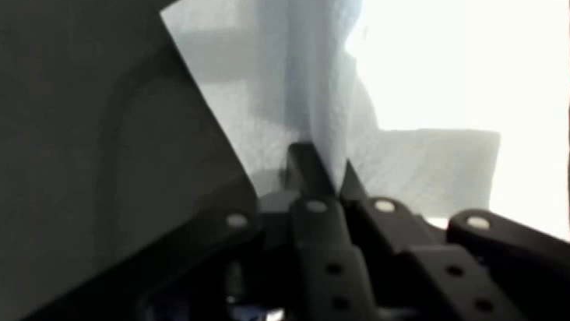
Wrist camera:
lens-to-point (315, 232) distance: 11.9 cm
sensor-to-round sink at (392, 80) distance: round sink not visible
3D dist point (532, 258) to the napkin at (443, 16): 7.3 cm
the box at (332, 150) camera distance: no box in view
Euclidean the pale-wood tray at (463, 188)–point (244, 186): not in frame
